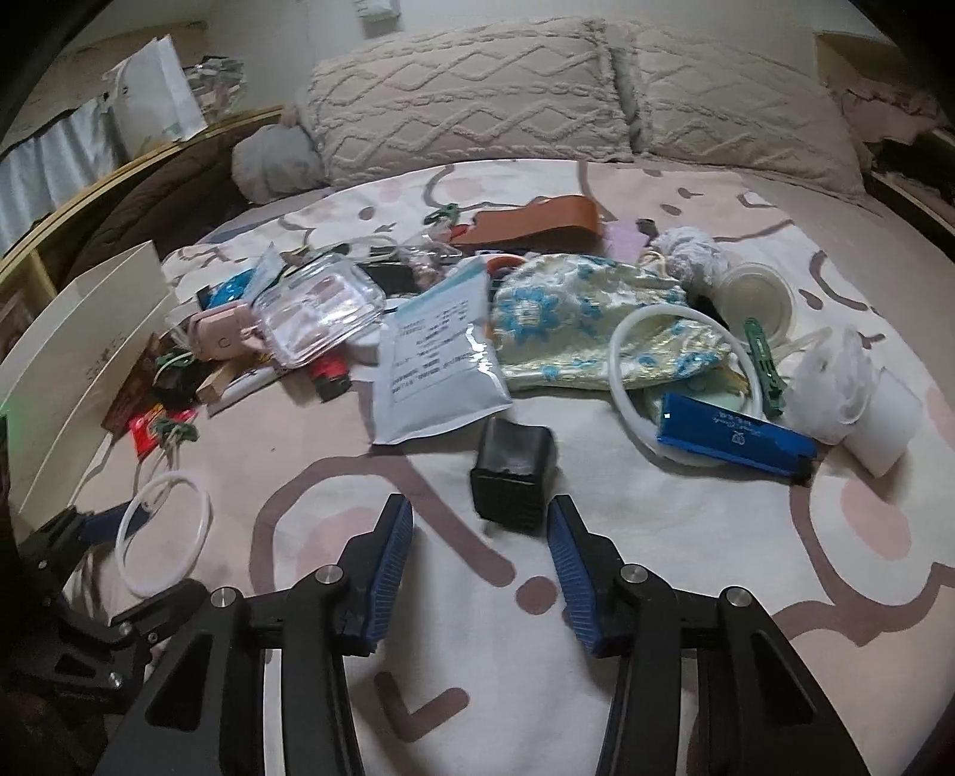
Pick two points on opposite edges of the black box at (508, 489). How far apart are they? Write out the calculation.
Actual span ≈ 3.6 cm
Opposite edges: (501, 527), (521, 424)
Span in pixels = √((521 - 501)² + (527 - 424)²) = 105 px
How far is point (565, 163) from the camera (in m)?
0.363
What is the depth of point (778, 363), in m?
0.148
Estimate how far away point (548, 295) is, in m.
0.164
